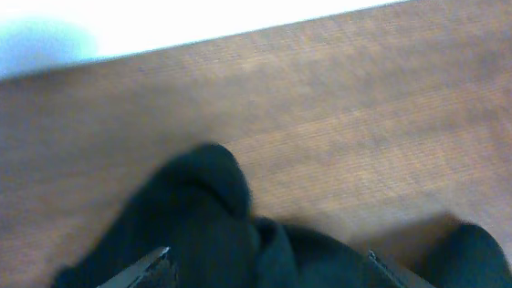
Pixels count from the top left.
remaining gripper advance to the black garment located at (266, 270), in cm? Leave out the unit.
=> 5.5
